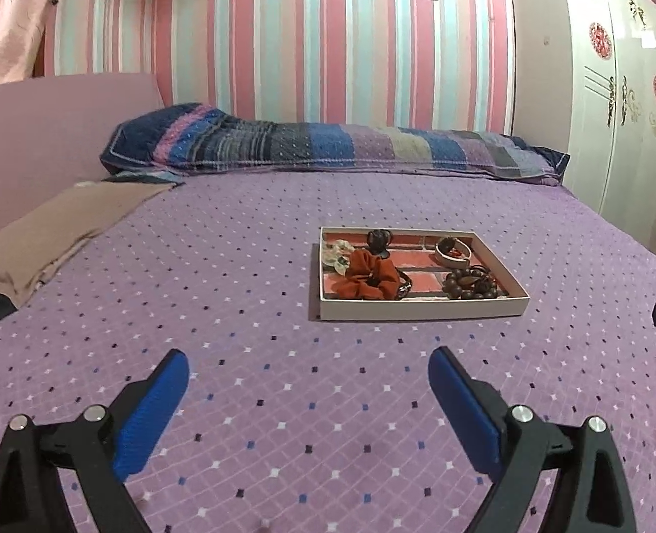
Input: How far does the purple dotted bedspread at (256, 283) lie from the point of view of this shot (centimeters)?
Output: 49.5
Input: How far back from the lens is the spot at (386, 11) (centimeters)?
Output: 132.9
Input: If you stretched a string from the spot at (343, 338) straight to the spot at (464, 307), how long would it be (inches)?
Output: 7.2
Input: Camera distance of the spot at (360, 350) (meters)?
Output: 0.370
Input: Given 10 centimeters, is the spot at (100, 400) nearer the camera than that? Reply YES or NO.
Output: NO.
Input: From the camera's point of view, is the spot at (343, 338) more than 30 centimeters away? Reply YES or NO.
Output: YES.
